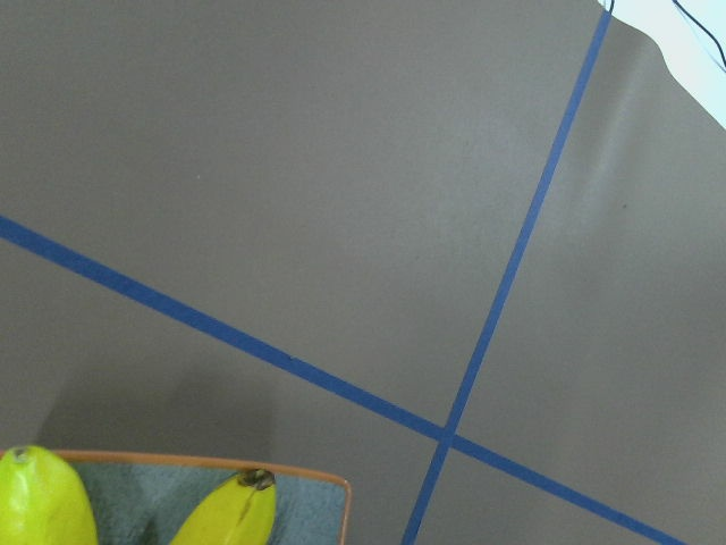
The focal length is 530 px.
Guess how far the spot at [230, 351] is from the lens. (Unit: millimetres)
323 mm
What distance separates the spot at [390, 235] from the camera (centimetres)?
37.3 cm
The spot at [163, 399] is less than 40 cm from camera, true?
yes
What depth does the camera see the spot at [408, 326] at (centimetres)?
37.6 cm
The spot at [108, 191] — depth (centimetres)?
29.8 cm
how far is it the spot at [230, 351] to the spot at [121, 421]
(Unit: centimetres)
7.1 cm
